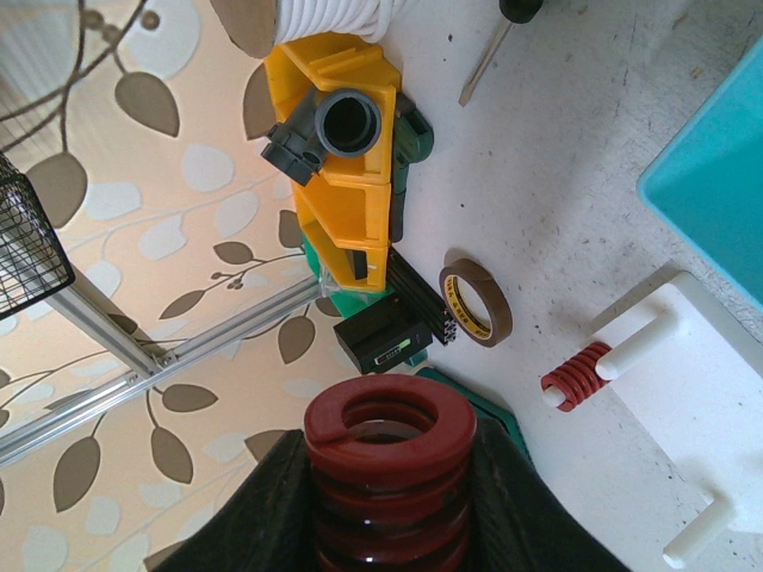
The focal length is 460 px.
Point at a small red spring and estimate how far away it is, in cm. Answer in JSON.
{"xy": [578, 375], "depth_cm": 32.3}
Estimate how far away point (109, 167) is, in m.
0.50
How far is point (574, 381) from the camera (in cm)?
32.0
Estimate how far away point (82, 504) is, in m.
0.74
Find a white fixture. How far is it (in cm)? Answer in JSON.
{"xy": [715, 395], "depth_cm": 27.2}
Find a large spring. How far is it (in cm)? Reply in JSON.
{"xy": [388, 422], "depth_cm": 10.1}
